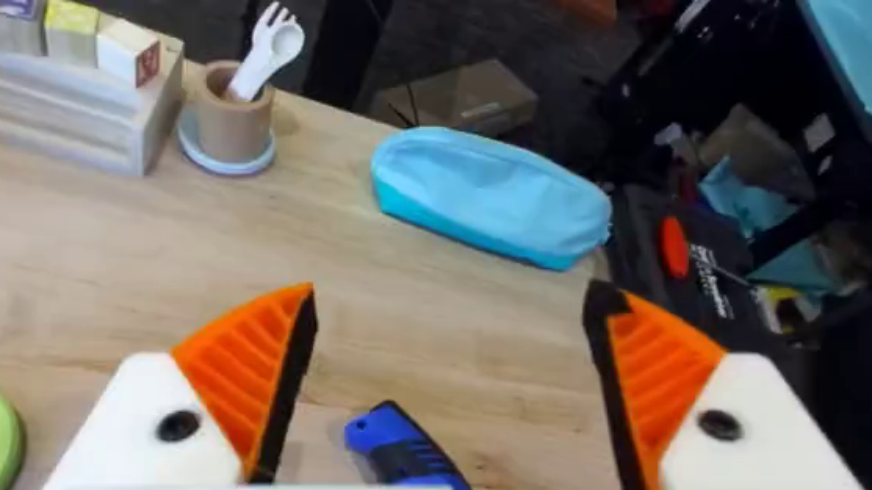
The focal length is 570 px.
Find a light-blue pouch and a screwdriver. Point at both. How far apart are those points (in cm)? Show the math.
Light-blue pouch: at (490, 194), depth ≈ 52.4 cm
Screwdriver: at (420, 467), depth ≈ 37.4 cm
Offset across the image ≈ 20.8 cm
Depth offset = 52.4 - 37.4 = 15.0 cm
Straight-line distance = sqrt(offset across the image^2 + depth offset^2) = sqrt(20.8^2 + 15.0^2) = 25.6 cm
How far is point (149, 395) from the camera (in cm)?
12.8
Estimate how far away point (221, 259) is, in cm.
44.1
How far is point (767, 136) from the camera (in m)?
2.126
